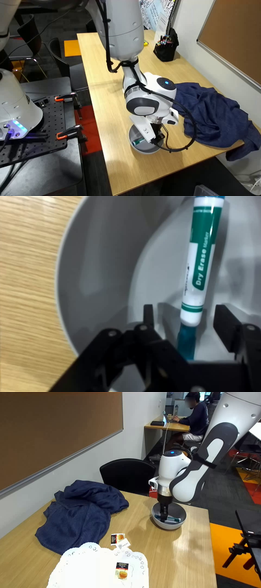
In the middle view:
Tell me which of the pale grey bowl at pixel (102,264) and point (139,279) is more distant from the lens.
point (139,279)
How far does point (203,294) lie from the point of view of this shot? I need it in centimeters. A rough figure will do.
15
